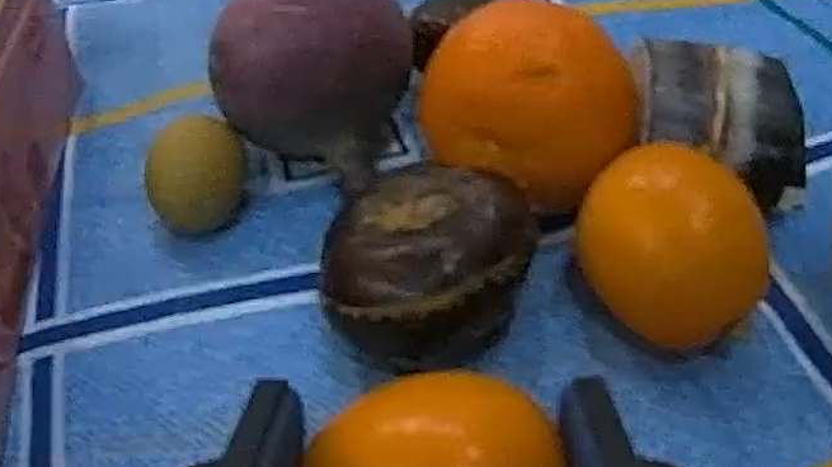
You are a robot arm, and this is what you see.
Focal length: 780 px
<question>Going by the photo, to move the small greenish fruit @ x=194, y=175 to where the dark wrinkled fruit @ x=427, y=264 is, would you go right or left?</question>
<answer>Right.</answer>
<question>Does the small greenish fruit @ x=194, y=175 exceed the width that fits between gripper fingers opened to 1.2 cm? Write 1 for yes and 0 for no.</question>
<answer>1</answer>
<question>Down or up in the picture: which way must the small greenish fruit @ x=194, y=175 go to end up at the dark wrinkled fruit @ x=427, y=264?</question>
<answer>Down.</answer>
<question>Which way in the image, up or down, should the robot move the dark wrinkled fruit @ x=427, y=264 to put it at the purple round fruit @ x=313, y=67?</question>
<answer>Up.</answer>
